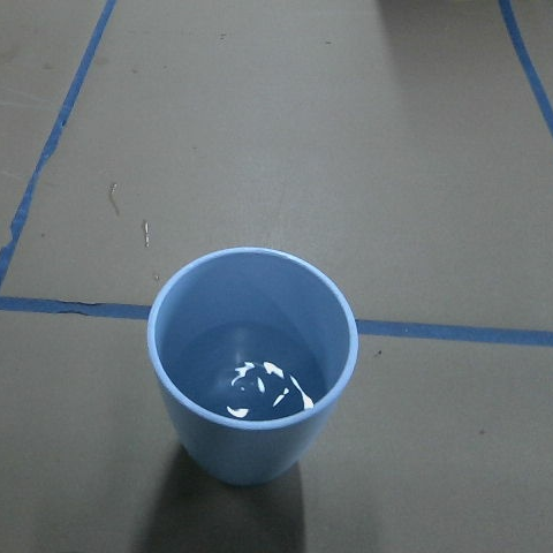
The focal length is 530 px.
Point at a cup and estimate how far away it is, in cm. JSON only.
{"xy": [279, 310], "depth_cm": 24.4}
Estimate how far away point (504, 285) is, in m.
0.34
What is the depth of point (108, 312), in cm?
33.2
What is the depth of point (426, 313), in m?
0.32
